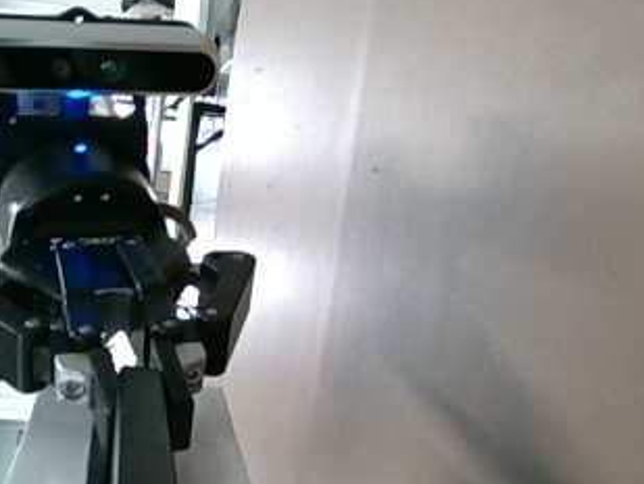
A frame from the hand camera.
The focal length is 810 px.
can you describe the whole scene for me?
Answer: a black robot gripper with a camera bar mounted above it takes up the left side, with a couple of blue lights glowing on it. most of the rest is a plain, silvery metallic surface with bright reflections and a soft dark shadow. a bit of cluttered, brightly lit background shows through in the upper left.
What distance separates the spot at (140, 453) from the camera (cm)?
Answer: 18.0 cm.
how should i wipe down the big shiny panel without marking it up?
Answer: use a soft, non-abrasive cloth and wipe gently along the grain.
Calculate the distance from the spot at (140, 453) to the surface at (324, 51). In cm, please.
Answer: 54.4 cm.
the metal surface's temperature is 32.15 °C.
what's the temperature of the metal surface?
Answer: 32.15 °C
Can you tell how far the surface at (417, 28) is from the camera (cm)?
Answer: 46.6 cm.
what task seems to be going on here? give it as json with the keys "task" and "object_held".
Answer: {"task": "unclear, the gripper is just beside a plain metallic surface", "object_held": null}
